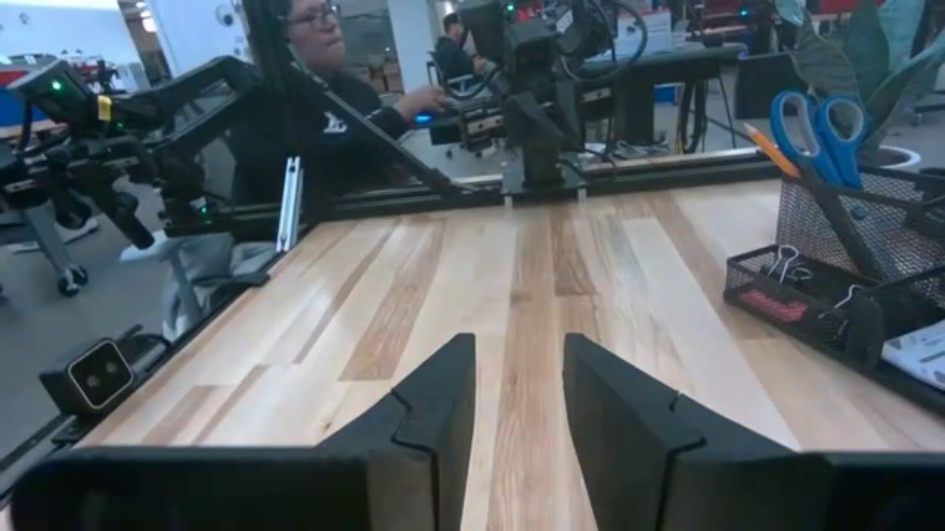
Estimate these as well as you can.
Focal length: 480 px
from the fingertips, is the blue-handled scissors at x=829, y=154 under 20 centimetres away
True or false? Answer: false
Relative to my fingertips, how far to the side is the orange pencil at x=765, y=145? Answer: Something like 0.225 metres to the right.
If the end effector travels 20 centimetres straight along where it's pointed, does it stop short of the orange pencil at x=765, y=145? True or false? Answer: true
